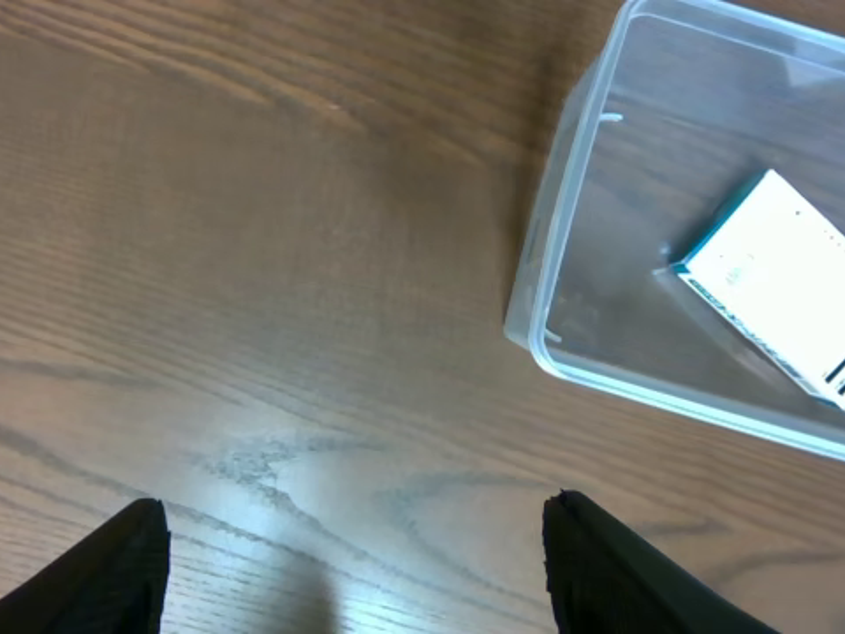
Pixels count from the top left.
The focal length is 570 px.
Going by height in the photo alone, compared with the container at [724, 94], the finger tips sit lower.
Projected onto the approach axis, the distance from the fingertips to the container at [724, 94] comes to 0.313 metres.
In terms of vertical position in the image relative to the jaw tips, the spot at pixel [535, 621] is further down.
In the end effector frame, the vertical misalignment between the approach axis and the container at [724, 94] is 0.042 metres up.
